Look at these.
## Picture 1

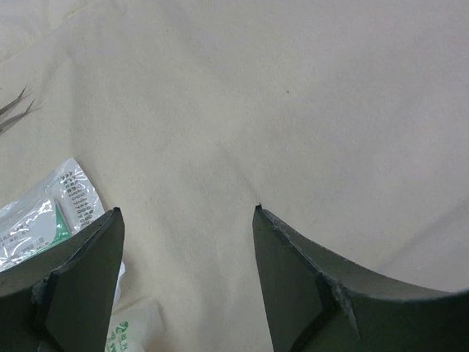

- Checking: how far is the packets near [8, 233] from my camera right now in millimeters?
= 235
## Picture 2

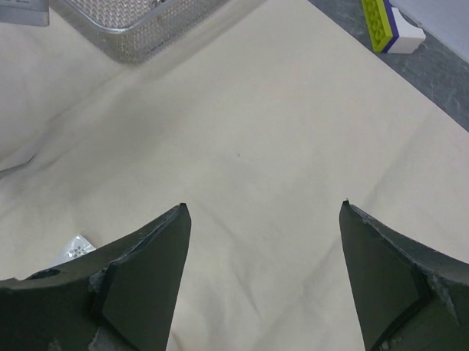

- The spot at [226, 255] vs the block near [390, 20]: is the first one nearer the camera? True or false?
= True
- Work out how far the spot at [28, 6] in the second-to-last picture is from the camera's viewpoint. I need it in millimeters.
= 277
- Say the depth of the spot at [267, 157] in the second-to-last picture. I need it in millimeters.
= 264
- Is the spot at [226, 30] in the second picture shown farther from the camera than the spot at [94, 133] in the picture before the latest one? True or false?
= True
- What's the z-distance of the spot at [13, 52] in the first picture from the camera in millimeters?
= 268
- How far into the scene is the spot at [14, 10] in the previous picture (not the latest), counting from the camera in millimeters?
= 275
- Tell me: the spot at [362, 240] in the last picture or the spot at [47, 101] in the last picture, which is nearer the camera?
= spot at [362, 240] in the last picture
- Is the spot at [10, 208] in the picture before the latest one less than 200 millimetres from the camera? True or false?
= False
